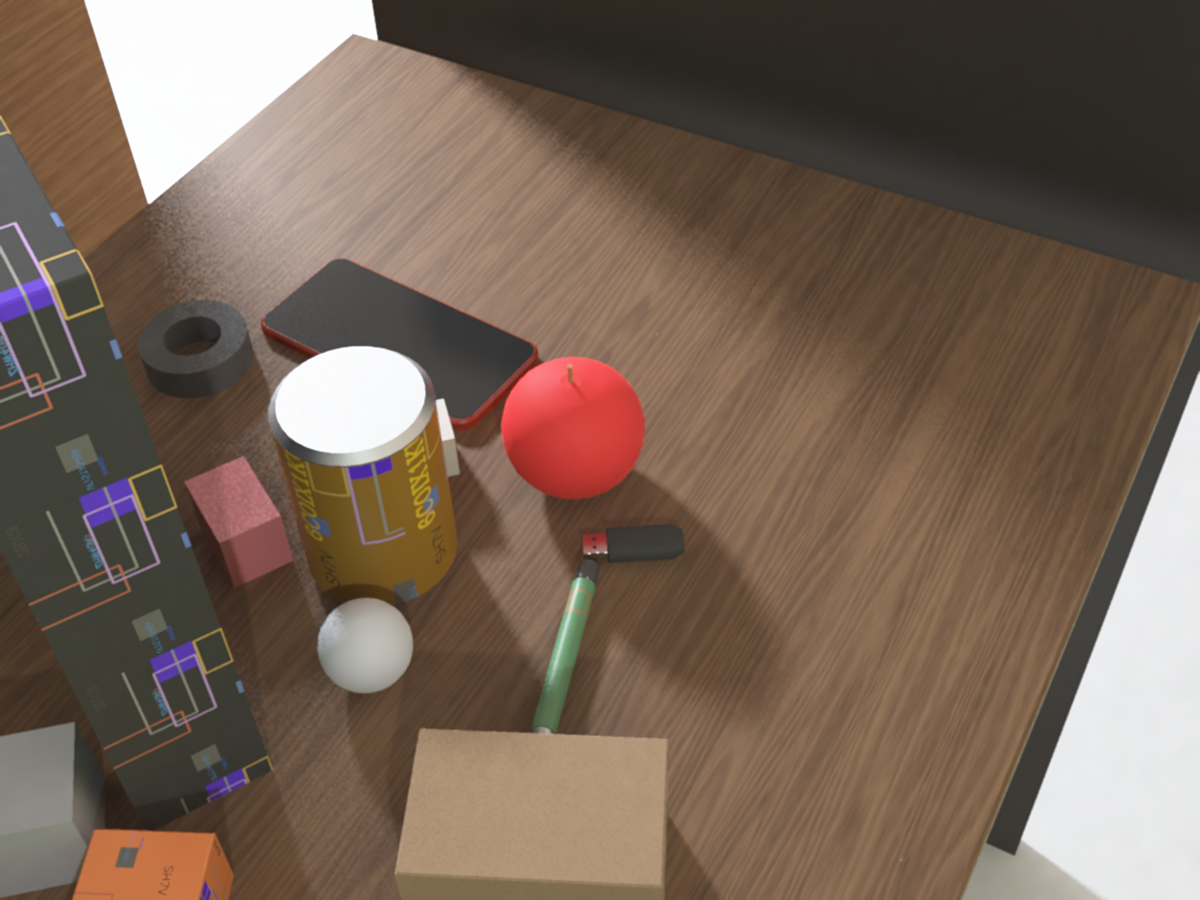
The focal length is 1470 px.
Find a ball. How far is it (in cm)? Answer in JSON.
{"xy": [365, 645], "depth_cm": 64.9}
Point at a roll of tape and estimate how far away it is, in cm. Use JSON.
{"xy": [200, 367], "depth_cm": 80.0}
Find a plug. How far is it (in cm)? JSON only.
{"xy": [635, 543], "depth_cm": 72.0}
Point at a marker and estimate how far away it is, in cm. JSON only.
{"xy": [566, 649], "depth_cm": 67.8}
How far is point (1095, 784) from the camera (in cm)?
147.4
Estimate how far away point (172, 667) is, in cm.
57.2
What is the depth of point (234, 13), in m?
2.509
